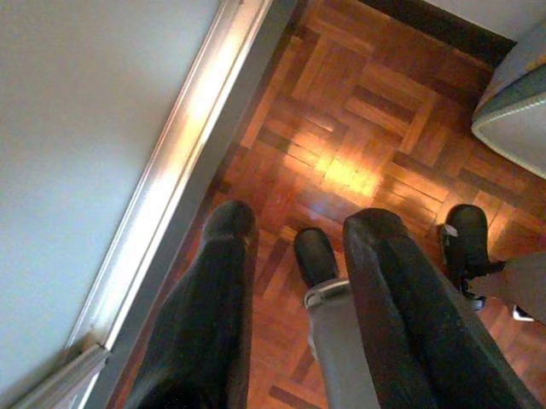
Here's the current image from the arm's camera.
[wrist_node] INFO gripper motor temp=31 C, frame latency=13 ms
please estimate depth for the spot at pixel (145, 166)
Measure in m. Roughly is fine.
About 0.47 m.
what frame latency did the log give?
The logged frame latency was 13 ms.
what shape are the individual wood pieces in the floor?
Thin rectangular strips
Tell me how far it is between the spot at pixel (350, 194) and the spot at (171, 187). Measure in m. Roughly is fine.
About 0.32 m.
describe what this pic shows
A downward view past two dark gripper fingers at a shiny wood parquet floor, with a person's dark shoes and light trouser legs below and a pale panel with a shiny edge on the left.
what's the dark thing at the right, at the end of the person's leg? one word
Shoe
